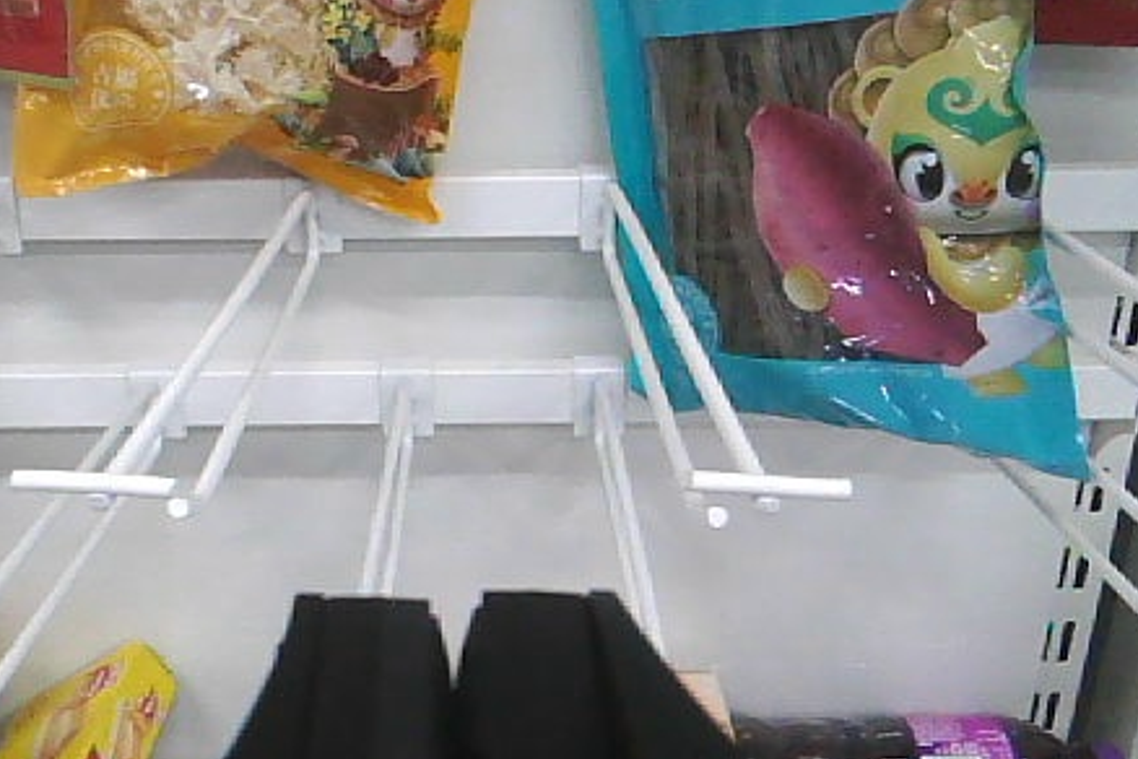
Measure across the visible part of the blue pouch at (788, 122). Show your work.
True size: about 17.1 cm
Endpoints: (610, 136), (1022, 104)
Size in pixels = sqrt((1022 - 610)^2 + (136 - 104)^2) = 413 px
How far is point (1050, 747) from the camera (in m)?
0.704
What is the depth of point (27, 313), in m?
0.638
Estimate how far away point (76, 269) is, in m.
0.629
